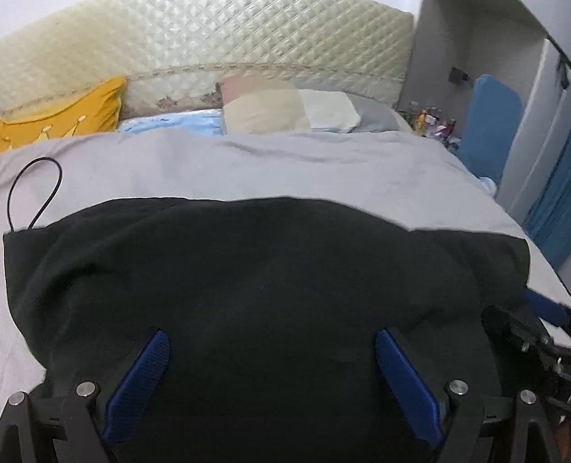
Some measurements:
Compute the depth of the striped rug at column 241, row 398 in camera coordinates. This photo doesn't show any striped rug.
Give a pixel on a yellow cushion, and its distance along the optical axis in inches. column 65, row 117, 24.8 inches
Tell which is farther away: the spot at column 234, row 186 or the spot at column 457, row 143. The spot at column 457, row 143, I'd say.
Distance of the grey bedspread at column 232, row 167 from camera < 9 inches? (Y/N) N.
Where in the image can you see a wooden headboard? I don't see the wooden headboard anywhere in the frame.
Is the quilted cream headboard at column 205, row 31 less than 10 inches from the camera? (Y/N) N.
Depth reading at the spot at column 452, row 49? Roughly 37.3 inches.
